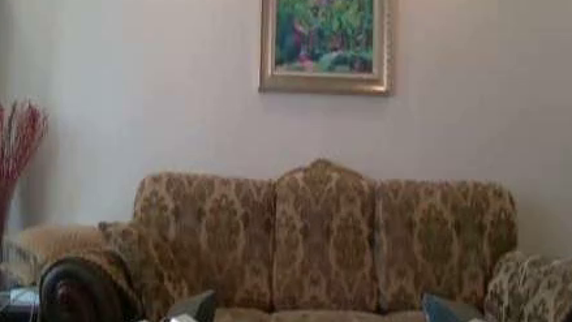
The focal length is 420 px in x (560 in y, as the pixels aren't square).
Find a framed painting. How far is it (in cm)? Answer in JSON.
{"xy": [325, 13], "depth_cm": 262.4}
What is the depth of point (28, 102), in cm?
256.5
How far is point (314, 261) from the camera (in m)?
2.161
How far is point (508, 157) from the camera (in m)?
2.558
